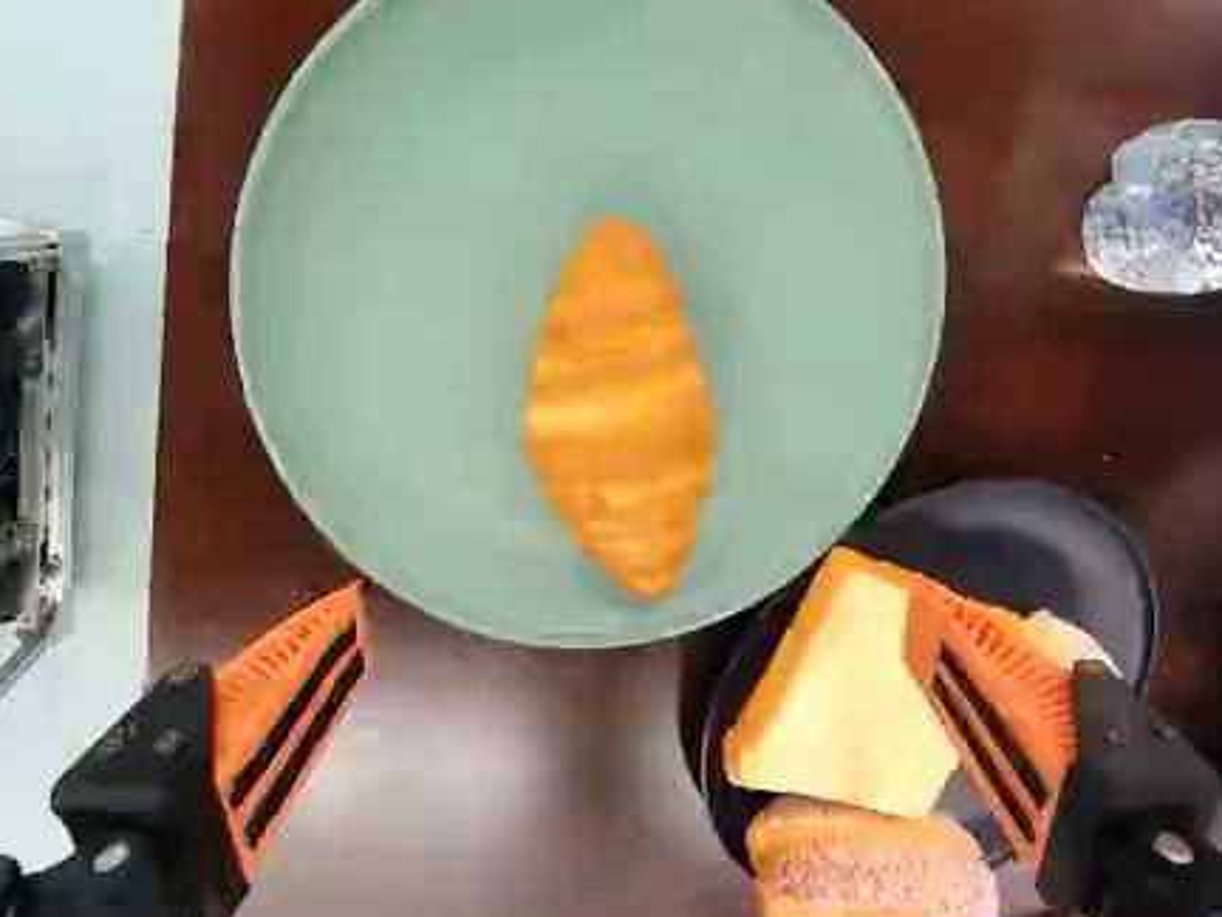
Q: What is the larger object in real life, the green plate located at <357, 182> or the croissant?
A: green plate
Q: As seen in the frame, should the croissant be carried up or down to reach the green plate located at <357, 182>?
A: up
Q: To place the croissant at the green plate located at <357, 182>, which direction across the image would it travel, left or right?
A: left
Q: in the picture, is the black plate located at <1090, 553> down or up relative to the croissant?
A: down
Q: The croissant stays where it is. Does the black plate located at <1090, 553> need to be moved left or right to reach it?
A: left
